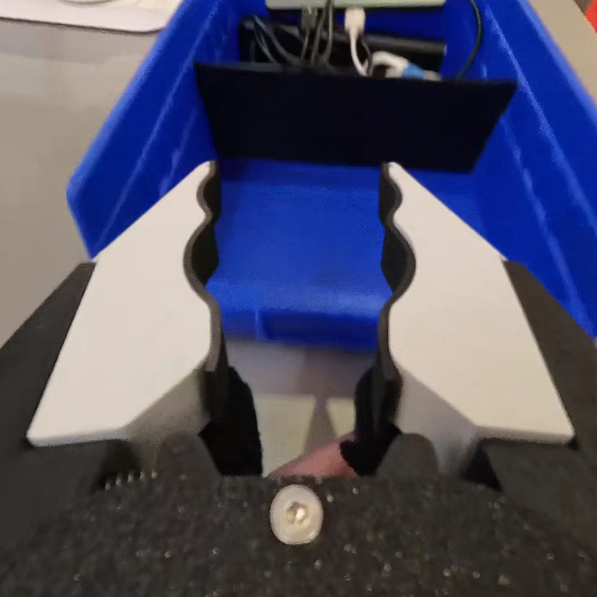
Which of these is closer to the viewer: the spot at column 529, row 138 or the spot at column 462, row 254? -> The spot at column 462, row 254 is nearer.
Would you say the spot at column 577, row 414 sits under 20 centimetres away from the camera? -> Yes.
Report the point-to-point distance between the spot at column 171, row 166 and the spot at column 161, row 229. Measure in centimetres. -> My estimate is 14.5 centimetres.
Say the depth of the spot at column 437, row 172. Measure in centimetres. -> Approximately 30.1 centimetres.
If I'm looking through this camera, how far away is the spot at column 161, row 229? Measure in centimetres. -> It's about 10.0 centimetres away.
Tell me the distance from the viewpoint to the spot at column 206, row 69. Measure in centimetres. -> 24.2 centimetres or so.
